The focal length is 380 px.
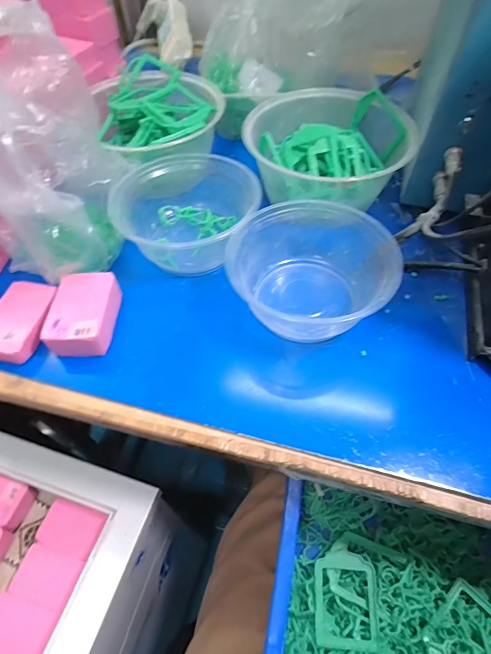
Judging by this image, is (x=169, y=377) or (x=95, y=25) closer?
(x=169, y=377)

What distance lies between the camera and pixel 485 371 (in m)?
0.304

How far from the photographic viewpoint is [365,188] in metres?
0.380

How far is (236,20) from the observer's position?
409mm

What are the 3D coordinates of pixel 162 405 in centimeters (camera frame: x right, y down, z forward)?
(-6.4, 6.1, 29.6)

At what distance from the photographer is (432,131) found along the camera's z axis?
0.340 metres

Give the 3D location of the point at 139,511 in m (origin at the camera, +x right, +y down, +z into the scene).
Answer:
(-0.109, 0.189, 0.392)

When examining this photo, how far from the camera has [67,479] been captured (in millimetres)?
414

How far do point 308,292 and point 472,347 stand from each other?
141mm

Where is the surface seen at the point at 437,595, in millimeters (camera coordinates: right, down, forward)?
(165, 231, 328)

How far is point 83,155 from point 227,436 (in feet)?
0.835

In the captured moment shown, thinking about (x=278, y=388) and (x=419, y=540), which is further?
(x=419, y=540)

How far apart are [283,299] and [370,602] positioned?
270mm

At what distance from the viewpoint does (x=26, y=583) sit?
379mm

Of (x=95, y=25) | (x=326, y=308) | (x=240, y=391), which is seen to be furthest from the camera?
(x=95, y=25)

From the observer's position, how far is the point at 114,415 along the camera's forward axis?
295 millimetres

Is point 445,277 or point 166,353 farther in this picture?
point 445,277

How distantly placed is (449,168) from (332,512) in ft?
1.082

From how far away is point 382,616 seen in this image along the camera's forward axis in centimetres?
32.1

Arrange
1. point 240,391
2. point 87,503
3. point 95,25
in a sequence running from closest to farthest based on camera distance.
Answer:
point 240,391 → point 87,503 → point 95,25

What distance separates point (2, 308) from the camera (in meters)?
0.332

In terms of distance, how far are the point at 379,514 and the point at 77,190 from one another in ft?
1.303

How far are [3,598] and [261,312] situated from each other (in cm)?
37.9
